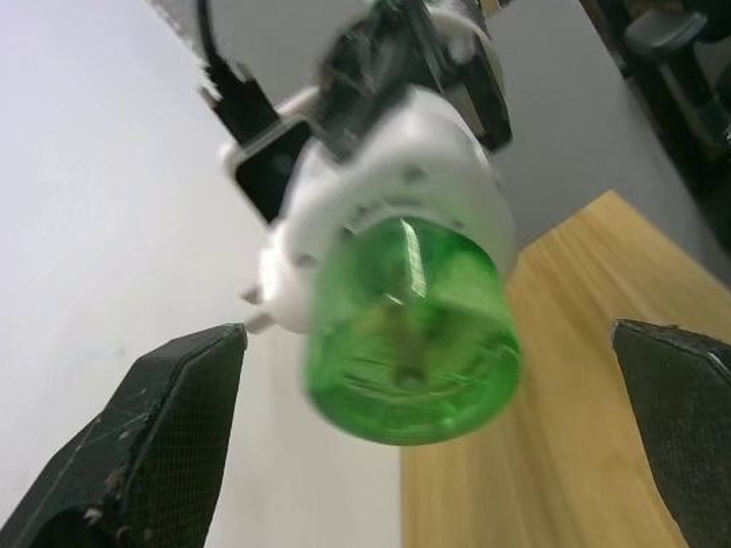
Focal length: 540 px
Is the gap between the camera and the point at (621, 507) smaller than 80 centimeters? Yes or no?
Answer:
yes
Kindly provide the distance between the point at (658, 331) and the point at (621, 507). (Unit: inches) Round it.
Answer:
I get 11 inches.
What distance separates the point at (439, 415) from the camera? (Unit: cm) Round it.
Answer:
Estimated at 12 centimeters.
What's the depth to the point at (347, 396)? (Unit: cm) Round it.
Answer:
About 11 centimeters.
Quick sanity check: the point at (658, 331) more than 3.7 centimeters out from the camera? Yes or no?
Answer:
yes
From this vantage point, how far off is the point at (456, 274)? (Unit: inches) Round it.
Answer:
Estimated at 4 inches.
